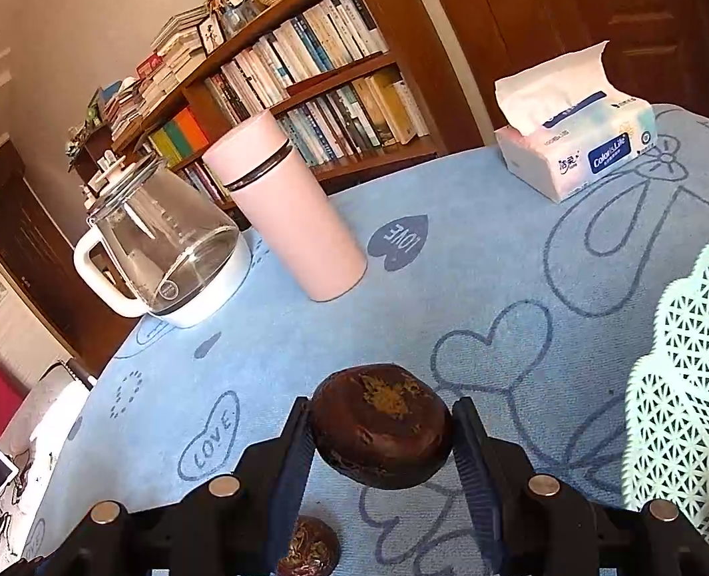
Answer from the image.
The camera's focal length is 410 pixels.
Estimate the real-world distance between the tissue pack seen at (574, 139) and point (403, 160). Around 850 millimetres.
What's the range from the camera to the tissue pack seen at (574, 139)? 274 millimetres or so.
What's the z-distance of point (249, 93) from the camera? Close to 1257 millimetres.
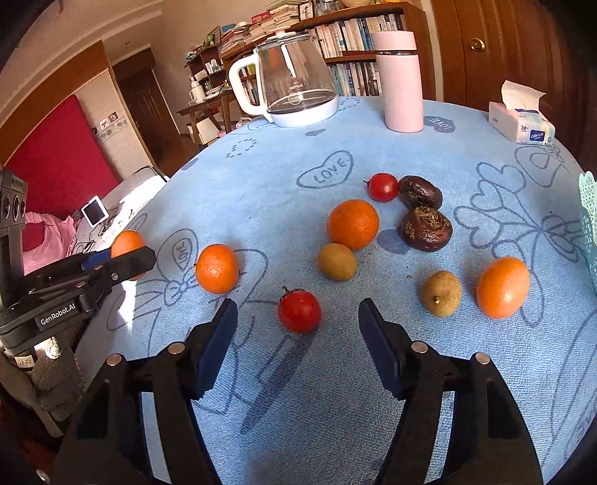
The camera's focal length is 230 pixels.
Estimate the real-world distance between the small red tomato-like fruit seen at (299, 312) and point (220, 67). Around 2603 millimetres.
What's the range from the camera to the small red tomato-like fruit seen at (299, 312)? 132 millimetres or so.
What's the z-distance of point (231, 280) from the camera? Close to 170 millimetres.
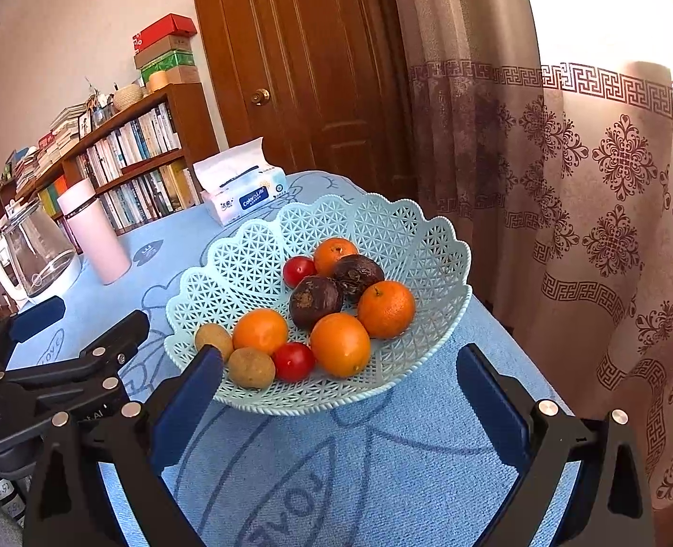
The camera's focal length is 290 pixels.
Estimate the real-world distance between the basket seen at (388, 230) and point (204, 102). Around 1189 millimetres.
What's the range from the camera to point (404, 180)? 1193 millimetres or so.
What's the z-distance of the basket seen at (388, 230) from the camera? Close to 257 millimetres.
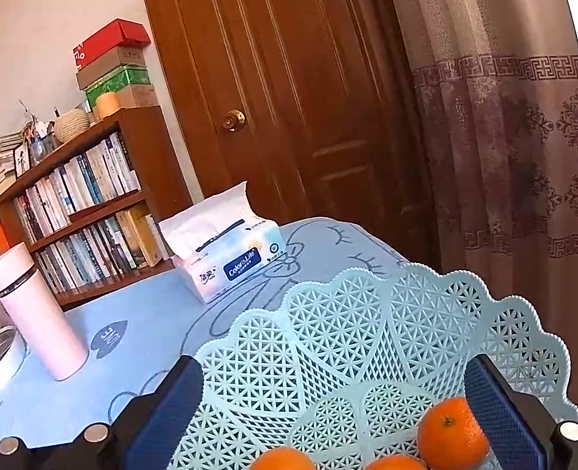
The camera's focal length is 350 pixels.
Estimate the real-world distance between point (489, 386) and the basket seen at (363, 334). Around 157 millimetres.
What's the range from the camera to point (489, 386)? 81 millimetres or so.
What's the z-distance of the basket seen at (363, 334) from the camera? Close to 235 millimetres.
